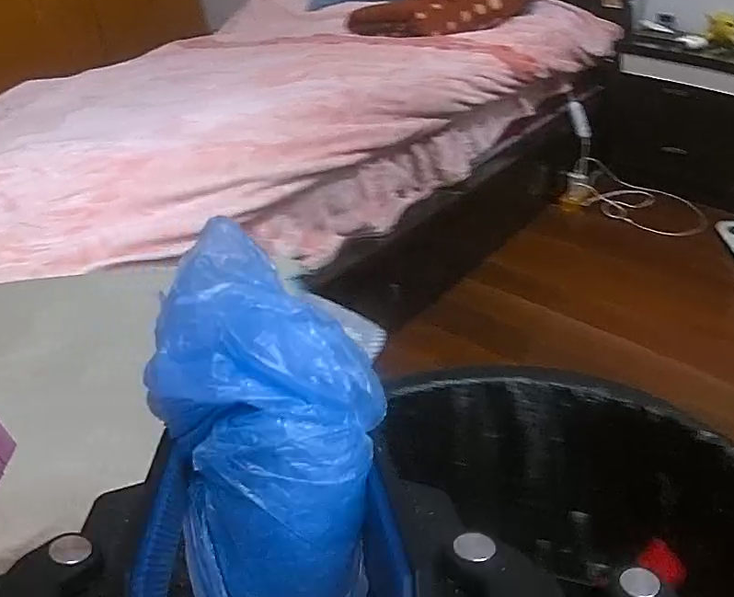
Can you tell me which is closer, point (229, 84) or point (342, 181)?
point (342, 181)

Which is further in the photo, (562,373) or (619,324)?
(619,324)

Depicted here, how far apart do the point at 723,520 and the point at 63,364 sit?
0.50 metres

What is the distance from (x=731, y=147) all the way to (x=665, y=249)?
434 millimetres

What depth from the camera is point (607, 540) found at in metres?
0.34

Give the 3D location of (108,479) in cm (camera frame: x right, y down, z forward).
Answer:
(-16.1, 11.7, 32.0)

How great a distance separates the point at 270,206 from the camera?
2.884 ft

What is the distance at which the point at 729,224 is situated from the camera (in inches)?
56.24

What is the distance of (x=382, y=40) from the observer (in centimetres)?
150.1

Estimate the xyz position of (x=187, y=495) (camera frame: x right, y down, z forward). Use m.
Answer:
(-0.034, 0.038, 0.100)

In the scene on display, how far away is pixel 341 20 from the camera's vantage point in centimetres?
188.8

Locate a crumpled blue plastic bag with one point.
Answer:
(270,471)

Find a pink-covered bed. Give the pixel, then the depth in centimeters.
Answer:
(270,131), 91.7 centimeters

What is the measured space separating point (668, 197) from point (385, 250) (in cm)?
111.3

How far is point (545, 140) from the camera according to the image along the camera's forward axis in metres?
1.47

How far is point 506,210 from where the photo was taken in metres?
1.43

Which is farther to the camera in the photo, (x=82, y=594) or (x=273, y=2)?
(x=273, y=2)

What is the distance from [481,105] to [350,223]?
1.564 ft

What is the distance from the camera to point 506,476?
35.7 centimetres
